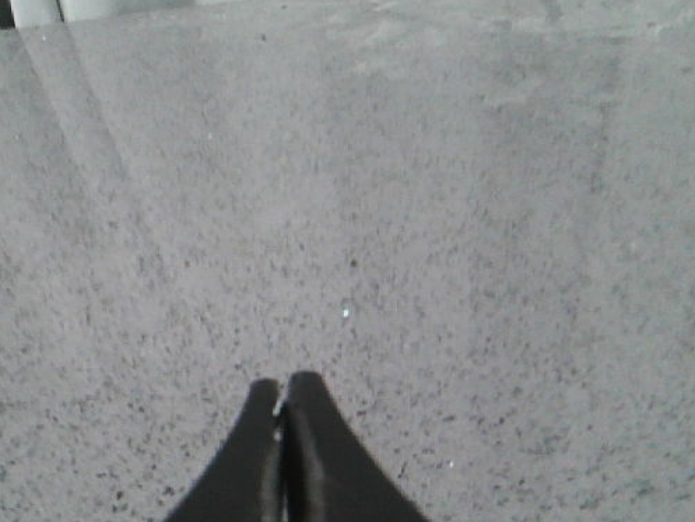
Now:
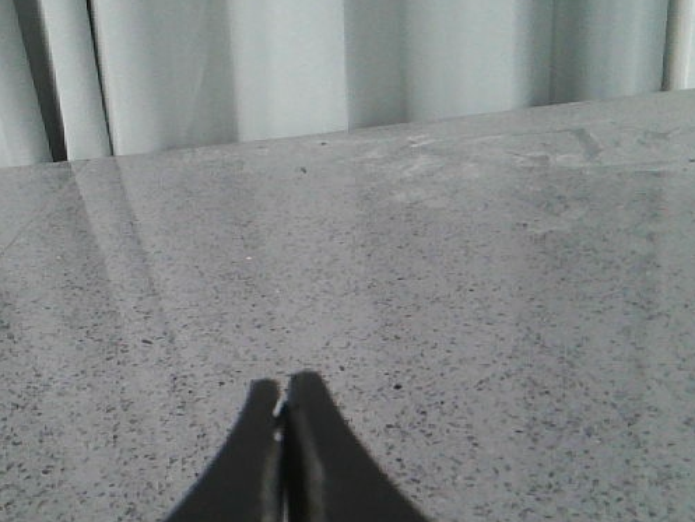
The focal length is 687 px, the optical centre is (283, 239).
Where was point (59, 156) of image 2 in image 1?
[6, 22]
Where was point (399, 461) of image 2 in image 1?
[352, 331]
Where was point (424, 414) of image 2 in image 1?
[377, 288]
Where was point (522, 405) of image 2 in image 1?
[466, 277]
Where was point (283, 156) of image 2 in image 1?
[242, 21]
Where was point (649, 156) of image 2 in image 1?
[610, 19]
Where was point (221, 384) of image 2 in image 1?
[187, 263]
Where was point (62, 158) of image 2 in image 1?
[9, 25]
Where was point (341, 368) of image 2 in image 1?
[301, 247]
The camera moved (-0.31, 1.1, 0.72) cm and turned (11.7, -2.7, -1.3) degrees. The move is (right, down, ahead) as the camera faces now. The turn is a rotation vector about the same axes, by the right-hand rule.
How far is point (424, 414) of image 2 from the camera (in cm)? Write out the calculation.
Same point in image 1: (377, 288)
Lens distortion: small
With the camera's turn undone = (377, 288) rotated by (-11.7, 2.7, 1.3) degrees = (412, 437)
Disparity in y = 437 − 414 = 23 px
Pixels from centre = 437 − 239 = 198 px
Depth = (focal length × move down − pixels from centre × move ahead) / disparity = (687 × 1.1 − 198 × 0.72) / 23 = (755.7 − 142.56) / 23 = 613.14 / 23 = 26.7 cm
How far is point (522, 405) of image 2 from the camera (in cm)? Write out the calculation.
Same point in image 1: (466, 277)
Lens distortion: small
With the camera's turn undone = (466, 277) rotated by (-11.7, 2.7, 1.3) degrees = (506, 428)
Disparity in y = 428 − 405 = 23 px
Pixels from centre = 428 − 239 = 189 px
Depth = (focal length × move down − pixels from centre × move ahead) / disparity = (687 × 1.1 − 189 × 0.72) / 23 = (755.7 − 136.08) / 23 = 619.62 / 23 = 26.9 cm
